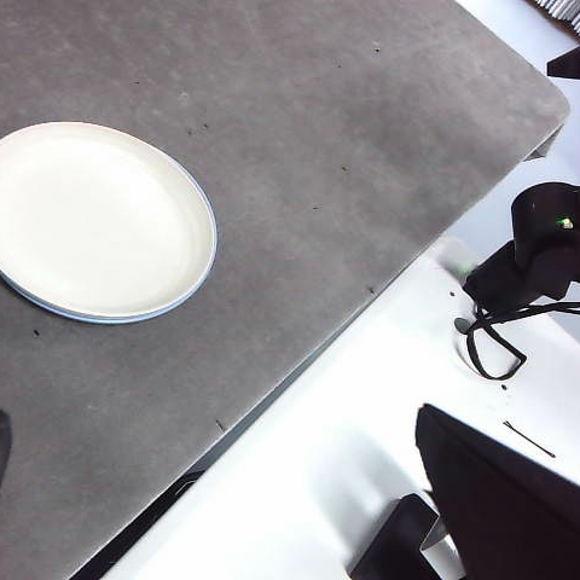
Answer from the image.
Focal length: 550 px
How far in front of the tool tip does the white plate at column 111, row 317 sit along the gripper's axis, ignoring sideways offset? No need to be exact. approximately 29 centimeters
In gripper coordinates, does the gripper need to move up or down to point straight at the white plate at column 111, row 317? down
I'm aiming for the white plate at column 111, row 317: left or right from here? left
